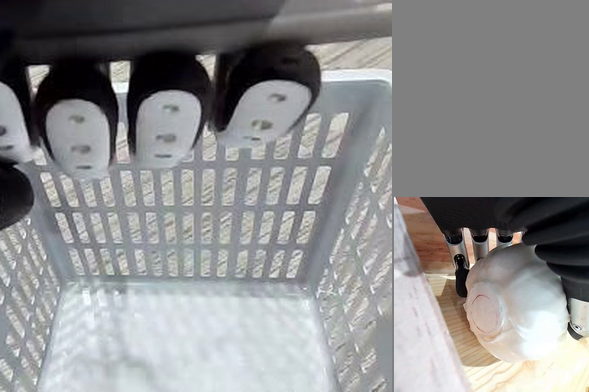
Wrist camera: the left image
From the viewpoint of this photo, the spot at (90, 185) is 32.1 centimeters away.
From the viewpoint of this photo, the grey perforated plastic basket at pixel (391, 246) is 27.0 centimeters away.
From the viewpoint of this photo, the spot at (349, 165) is 30.4 centimeters away.
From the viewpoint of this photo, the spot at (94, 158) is 9.8 centimeters away.
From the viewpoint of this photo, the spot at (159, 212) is 34.6 centimeters away.
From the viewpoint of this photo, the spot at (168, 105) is 8.7 centimeters away.
